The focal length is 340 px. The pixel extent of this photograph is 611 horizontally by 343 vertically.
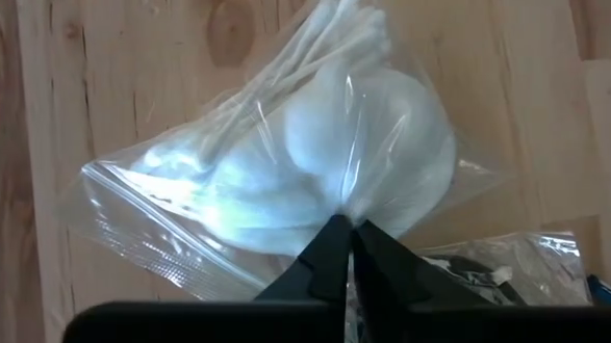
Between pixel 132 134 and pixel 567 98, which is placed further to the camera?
pixel 567 98

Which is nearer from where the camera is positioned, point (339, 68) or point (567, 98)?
point (339, 68)

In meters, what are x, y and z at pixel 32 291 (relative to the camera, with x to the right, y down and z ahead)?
(-0.082, 0.036, 0.103)

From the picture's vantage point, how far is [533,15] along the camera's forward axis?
0.484ft

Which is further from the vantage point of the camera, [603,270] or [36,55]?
[603,270]

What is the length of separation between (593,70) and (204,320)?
195mm

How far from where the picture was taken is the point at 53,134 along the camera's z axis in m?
0.109

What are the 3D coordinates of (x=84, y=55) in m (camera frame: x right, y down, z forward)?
(-0.072, -0.038, 0.113)

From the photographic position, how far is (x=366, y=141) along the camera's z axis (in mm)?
115

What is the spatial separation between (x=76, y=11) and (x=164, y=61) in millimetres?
31

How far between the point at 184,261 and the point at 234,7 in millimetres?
91

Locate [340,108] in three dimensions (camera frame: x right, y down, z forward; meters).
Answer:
(0.012, -0.021, 0.115)

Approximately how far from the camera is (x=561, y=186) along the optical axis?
0.141 m

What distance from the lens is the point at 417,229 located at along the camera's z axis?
127 mm

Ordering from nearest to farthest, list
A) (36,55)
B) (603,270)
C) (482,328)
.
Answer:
1. (482,328)
2. (36,55)
3. (603,270)

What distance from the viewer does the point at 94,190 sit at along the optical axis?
0.109 metres

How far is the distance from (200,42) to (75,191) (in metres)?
0.064

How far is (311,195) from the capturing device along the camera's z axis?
0.112 m

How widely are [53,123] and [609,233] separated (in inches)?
8.71

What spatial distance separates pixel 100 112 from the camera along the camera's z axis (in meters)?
0.112

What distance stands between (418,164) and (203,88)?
8.0cm

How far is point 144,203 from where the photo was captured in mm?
111

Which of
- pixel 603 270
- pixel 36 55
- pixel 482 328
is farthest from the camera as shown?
pixel 603 270
